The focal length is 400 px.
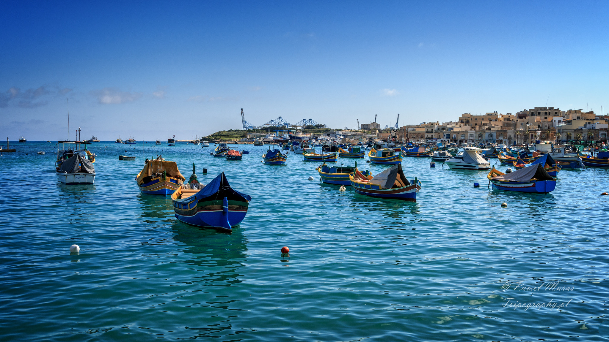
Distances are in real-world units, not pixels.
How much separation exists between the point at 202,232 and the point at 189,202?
1.67 meters

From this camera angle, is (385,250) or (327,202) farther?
(327,202)

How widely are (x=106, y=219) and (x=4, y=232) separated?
4572 mm

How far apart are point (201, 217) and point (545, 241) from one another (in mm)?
15579

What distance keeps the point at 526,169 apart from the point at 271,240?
85.6ft

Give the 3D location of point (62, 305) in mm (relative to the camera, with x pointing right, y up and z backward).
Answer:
(-6593, -3650, -10836)

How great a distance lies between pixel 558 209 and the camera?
1016 inches

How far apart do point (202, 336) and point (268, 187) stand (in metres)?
29.3

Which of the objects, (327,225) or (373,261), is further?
(327,225)

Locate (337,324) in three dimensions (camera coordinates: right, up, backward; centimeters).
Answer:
(81, -374, -972)

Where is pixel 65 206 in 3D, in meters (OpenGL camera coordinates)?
(-15.59, -2.33, -25.97)

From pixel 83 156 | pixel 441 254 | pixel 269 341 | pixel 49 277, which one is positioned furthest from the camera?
pixel 83 156

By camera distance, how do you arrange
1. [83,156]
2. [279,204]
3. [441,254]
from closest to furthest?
[441,254], [279,204], [83,156]

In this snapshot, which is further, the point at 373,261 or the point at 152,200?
the point at 152,200

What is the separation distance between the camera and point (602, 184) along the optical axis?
128ft

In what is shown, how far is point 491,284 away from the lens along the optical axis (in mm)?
12242

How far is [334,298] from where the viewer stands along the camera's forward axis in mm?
11195

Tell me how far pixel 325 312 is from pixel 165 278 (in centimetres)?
556

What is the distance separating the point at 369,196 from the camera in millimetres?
30531

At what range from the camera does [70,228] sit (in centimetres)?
1969

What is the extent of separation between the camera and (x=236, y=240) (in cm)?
1755

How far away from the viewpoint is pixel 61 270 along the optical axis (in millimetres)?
13594

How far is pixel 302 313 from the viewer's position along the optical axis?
10.3 metres
